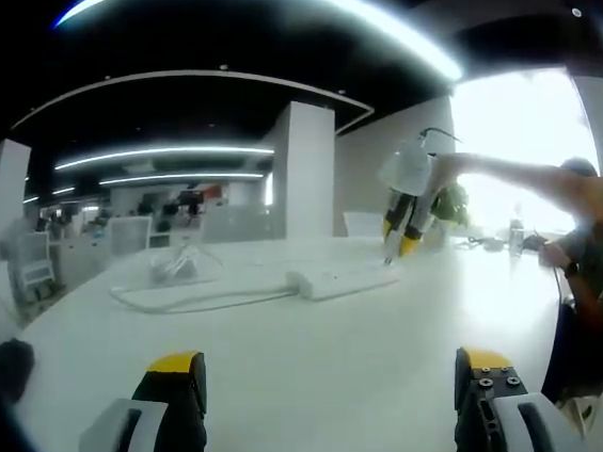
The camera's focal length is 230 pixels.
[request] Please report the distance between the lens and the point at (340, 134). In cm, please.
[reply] 382cm
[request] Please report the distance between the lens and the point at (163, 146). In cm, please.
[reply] 354cm
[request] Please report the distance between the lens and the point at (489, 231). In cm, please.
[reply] 162cm
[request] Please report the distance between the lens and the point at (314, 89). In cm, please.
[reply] 238cm
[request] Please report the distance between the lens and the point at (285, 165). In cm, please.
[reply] 285cm
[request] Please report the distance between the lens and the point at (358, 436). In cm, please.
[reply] 8cm
